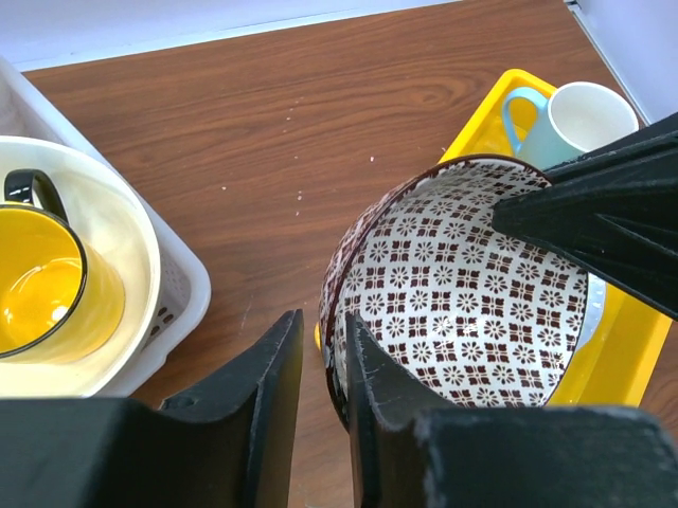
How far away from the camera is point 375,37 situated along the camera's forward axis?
0.540 m

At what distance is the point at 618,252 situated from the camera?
0.478 ft

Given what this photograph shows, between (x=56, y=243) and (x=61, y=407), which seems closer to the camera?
(x=61, y=407)

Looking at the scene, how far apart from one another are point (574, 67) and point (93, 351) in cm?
63.1

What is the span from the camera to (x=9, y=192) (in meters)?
0.247

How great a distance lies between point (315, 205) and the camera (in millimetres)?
445

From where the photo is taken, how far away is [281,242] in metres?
0.427

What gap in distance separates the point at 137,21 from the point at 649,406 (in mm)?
710

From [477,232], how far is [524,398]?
71 mm

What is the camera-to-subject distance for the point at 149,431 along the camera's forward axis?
0.040 meters

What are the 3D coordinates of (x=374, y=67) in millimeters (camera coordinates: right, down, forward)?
(36, -241, 521)

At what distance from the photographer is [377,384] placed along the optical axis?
85 mm

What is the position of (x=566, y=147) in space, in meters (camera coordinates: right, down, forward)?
(0.197, -0.098, 0.366)

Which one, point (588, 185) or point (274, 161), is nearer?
point (588, 185)

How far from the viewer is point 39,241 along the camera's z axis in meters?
0.269

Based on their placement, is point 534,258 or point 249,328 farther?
point 249,328

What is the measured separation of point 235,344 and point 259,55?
36.1 centimetres

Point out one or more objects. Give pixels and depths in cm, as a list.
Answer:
- dark red-rimmed patterned ceramic bowl (466,291): 18.9 cm
